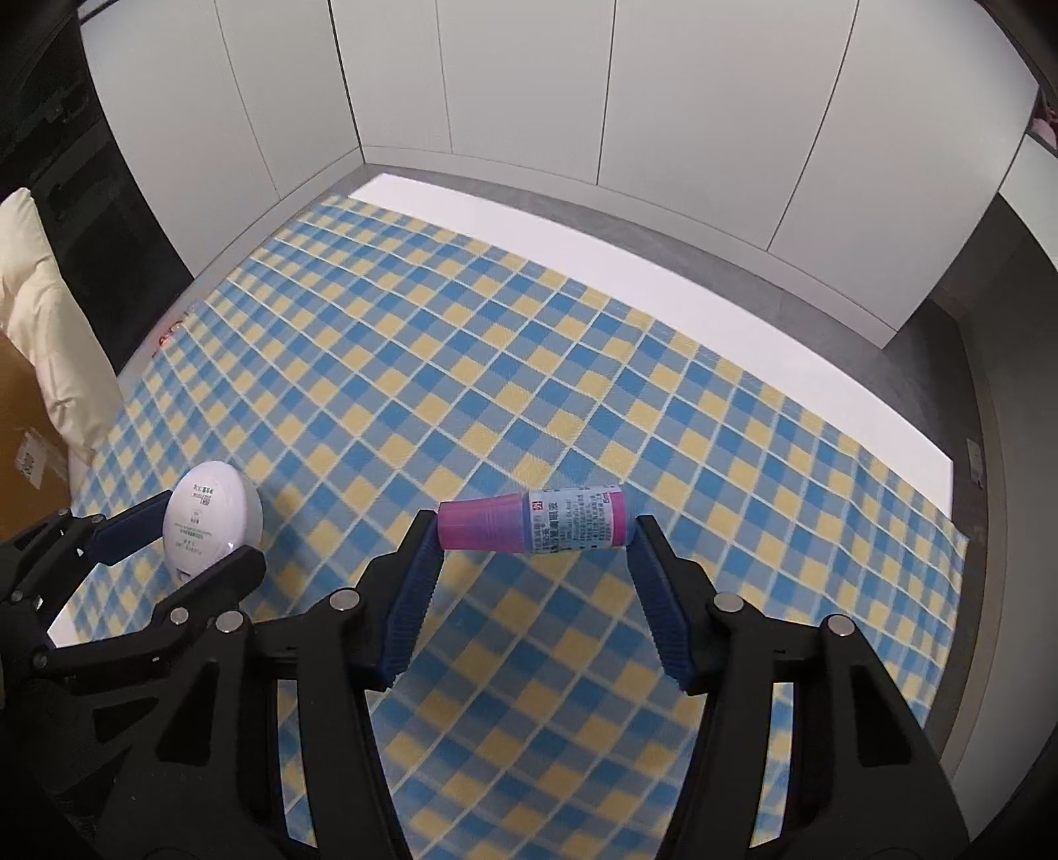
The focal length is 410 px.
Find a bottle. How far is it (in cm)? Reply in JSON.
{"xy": [541, 520], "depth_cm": 11.0}
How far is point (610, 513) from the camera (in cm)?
11.1
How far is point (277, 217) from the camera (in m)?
1.026
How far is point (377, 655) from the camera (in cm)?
6.2
